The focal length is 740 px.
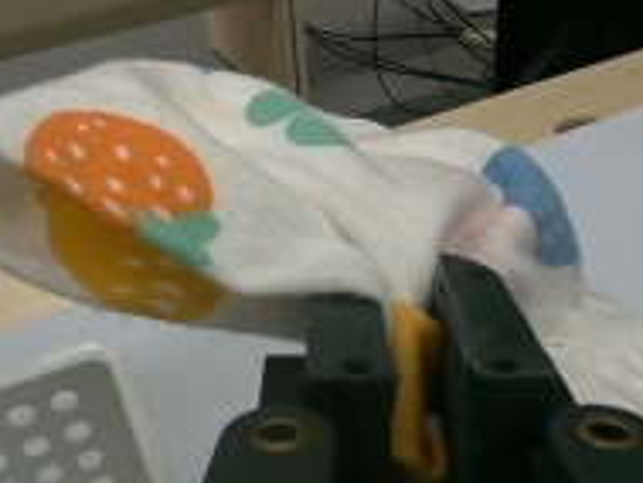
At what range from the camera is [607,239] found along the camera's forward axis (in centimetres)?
42.5

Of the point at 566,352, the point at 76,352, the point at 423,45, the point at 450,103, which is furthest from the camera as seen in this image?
the point at 423,45

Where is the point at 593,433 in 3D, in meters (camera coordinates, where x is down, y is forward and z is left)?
(0.019, 0.071, -0.026)

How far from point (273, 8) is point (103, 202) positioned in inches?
72.07

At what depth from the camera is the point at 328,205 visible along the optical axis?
11.7cm

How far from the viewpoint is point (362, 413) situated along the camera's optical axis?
77 mm

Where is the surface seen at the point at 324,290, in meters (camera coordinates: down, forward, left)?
(0.007, 0.099, -0.001)

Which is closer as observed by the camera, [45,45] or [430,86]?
[45,45]

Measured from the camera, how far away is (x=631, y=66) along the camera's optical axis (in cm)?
64.0

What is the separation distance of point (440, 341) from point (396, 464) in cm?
1.7

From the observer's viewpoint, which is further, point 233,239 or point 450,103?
point 450,103

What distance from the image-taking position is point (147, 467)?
21.6 cm

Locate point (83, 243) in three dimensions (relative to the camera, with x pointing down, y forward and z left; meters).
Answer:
(0.000, 0.103, 0.033)

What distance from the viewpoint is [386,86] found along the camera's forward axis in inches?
78.30

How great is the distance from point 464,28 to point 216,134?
212.5 cm

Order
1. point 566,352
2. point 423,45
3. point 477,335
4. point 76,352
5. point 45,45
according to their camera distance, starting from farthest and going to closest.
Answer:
point 423,45 > point 45,45 > point 76,352 > point 566,352 > point 477,335

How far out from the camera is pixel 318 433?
71 millimetres

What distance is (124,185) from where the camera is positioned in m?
0.10

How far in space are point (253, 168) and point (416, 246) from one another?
1.07 inches

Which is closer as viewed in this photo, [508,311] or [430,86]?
[508,311]

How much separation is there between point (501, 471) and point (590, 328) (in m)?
0.06

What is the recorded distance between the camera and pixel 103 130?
102mm
